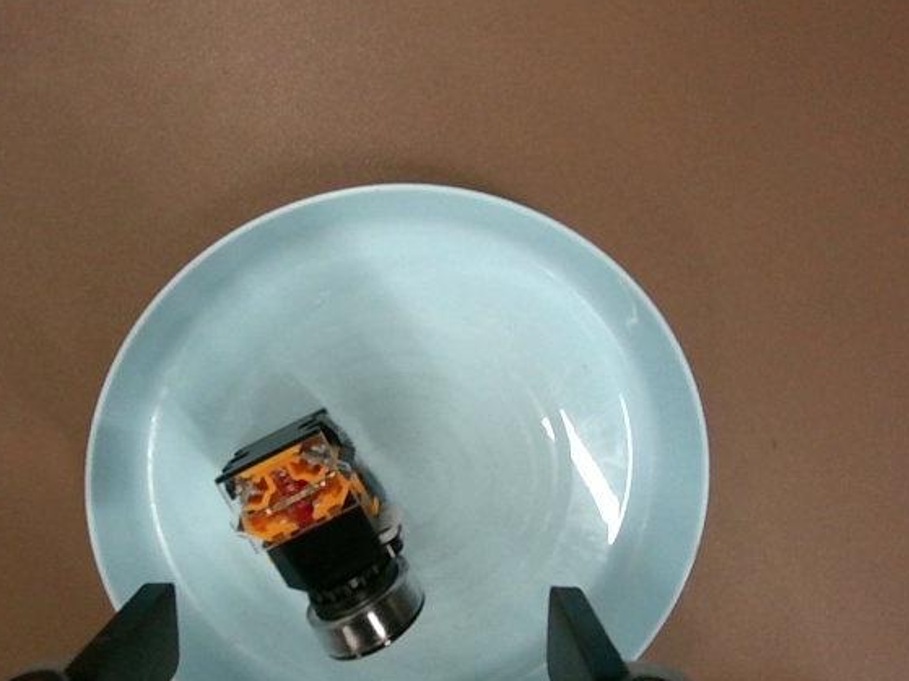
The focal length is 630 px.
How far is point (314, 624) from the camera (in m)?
0.184
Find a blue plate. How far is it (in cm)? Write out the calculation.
Position in the image: (415, 277)
Opposite edges: (86, 475), (708, 475)
Size in pixels = 708 - 86 = 622 px
Physical size ≈ 18.4 cm
Distance from the camera = focal length · physical size / size in pixels = 630 · 18.4 / 622 = 18.6 cm
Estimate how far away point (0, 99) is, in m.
0.176
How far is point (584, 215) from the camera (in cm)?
19.3
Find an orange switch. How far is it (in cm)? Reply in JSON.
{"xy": [317, 530], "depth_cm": 17.7}
